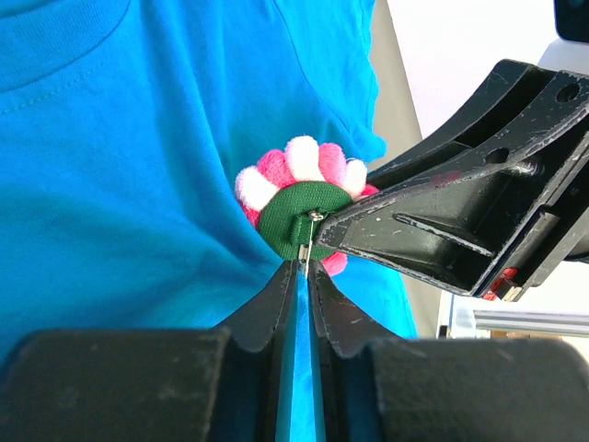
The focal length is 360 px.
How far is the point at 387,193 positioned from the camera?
15.0 centimetres

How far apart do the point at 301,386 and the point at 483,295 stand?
0.108 m

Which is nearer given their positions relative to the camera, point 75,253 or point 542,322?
point 75,253

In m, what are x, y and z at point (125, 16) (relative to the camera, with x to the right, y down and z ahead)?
(-0.059, -0.070, 0.121)

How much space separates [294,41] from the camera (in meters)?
0.216

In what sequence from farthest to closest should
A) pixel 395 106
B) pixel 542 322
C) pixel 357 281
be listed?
pixel 542 322 → pixel 395 106 → pixel 357 281

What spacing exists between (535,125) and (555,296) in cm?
67.0

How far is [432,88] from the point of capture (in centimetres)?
48.8

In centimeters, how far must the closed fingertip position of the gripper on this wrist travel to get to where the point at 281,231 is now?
1.8

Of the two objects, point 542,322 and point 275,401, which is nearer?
point 275,401

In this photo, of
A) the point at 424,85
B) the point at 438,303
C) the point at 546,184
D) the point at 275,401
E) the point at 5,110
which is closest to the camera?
the point at 275,401

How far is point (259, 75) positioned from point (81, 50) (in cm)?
9.3

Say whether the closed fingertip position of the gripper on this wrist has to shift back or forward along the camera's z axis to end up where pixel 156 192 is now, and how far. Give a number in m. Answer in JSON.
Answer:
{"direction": "back", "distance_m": 0.021}

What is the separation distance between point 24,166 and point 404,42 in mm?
471

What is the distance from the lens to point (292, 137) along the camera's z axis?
207mm

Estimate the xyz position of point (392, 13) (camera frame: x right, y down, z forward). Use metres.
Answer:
(0.114, -0.254, 0.435)

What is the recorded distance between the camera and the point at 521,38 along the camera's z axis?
41.7 centimetres

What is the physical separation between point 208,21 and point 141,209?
90 mm

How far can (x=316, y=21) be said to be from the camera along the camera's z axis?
0.242 m

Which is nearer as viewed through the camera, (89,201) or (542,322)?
(89,201)

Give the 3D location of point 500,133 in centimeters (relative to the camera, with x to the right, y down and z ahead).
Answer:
(8.3, -3.6, 14.8)

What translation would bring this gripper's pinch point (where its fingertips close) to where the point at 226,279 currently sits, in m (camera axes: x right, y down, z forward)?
(-0.032, 0.006, 0.004)

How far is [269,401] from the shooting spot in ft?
0.198

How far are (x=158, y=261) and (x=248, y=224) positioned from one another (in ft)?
0.130

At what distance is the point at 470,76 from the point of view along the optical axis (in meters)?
0.462

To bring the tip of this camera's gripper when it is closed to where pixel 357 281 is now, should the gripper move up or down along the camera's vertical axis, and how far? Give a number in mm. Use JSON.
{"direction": "down", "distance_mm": 27}

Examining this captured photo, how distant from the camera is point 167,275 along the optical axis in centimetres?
12.9
